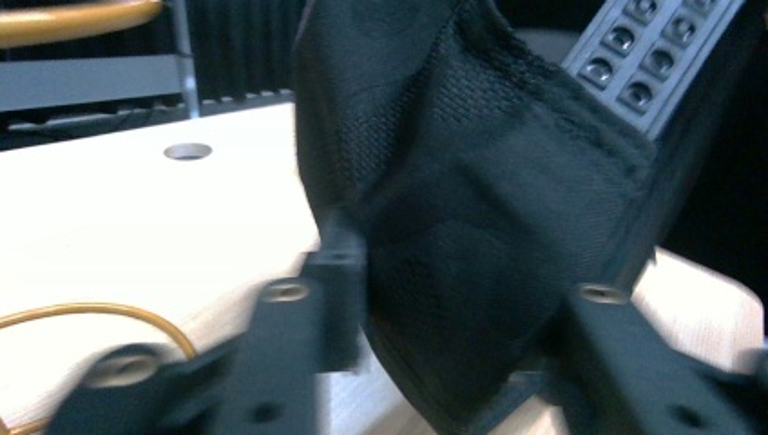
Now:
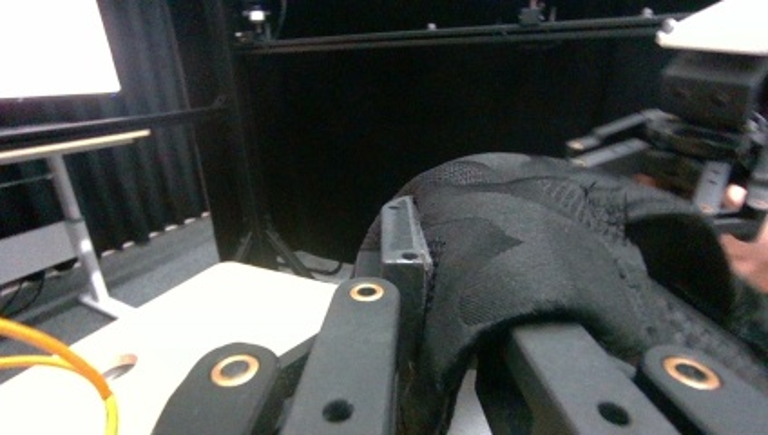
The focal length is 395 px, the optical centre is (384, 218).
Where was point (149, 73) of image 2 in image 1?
out of view
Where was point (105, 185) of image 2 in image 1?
[216, 33]
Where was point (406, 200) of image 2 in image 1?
moved
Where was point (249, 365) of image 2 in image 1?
on the gripper
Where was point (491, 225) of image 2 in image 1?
moved
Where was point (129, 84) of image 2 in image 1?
out of view
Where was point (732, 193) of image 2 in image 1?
out of view
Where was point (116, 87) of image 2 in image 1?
out of view
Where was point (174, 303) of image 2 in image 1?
[257, 120]
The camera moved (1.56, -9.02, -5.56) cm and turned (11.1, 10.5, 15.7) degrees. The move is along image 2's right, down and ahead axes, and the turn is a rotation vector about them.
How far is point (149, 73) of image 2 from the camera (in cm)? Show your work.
In image 1: out of view, so can't triangulate
Depth: about 217.0 cm
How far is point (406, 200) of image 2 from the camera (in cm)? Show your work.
In image 1: it moved, so can't triangulate
Depth: about 11.1 cm
